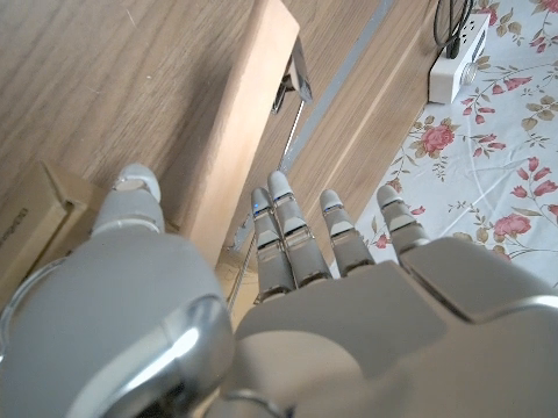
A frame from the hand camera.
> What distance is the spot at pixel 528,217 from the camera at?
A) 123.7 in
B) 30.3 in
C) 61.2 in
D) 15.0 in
D
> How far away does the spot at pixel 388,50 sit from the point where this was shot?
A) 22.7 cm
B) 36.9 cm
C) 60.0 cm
B
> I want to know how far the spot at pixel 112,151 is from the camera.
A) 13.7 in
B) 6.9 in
B
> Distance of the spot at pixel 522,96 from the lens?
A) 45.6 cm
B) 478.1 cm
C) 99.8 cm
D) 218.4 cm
A
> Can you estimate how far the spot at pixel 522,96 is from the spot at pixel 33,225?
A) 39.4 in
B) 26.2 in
B
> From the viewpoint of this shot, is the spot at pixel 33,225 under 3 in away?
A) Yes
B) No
B
